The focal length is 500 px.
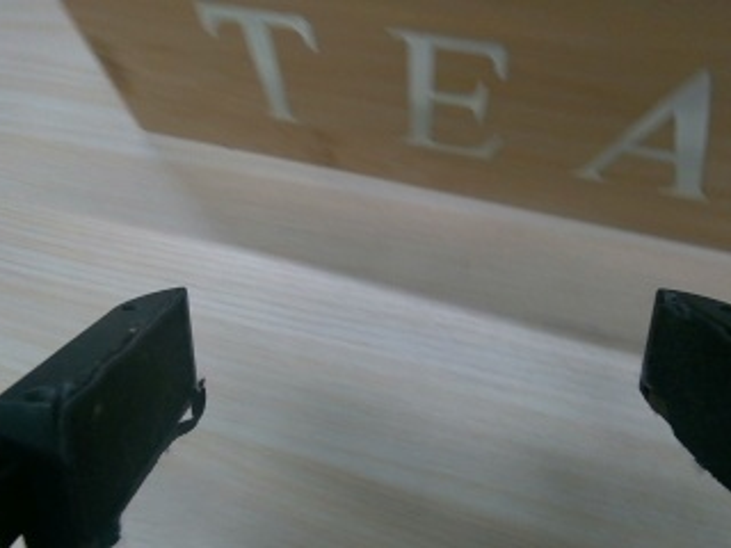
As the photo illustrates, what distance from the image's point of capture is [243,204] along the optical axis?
163 millimetres

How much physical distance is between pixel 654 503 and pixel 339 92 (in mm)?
126

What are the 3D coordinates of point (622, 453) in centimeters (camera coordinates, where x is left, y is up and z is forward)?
(-6.0, -4.2, 11.4)

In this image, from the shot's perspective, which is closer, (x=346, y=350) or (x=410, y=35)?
(x=410, y=35)

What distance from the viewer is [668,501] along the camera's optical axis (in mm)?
109

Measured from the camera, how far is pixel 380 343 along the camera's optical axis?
13.4 centimetres

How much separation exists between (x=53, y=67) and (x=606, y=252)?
0.23 metres

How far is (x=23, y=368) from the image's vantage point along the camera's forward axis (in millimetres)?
143

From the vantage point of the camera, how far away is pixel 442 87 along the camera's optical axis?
122 mm

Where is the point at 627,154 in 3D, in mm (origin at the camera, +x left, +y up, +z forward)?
(-64, 29, 119)

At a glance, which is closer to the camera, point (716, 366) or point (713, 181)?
point (716, 366)

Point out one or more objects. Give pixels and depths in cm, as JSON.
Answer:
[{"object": "tea box", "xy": [528, 92], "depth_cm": 11.5}]

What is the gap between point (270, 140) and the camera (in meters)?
0.16

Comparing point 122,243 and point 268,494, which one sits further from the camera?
point 122,243

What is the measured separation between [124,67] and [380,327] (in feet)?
0.38

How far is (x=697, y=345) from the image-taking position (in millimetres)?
76

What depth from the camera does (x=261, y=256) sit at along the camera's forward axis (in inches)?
5.99

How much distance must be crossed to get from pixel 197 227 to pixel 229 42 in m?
0.06
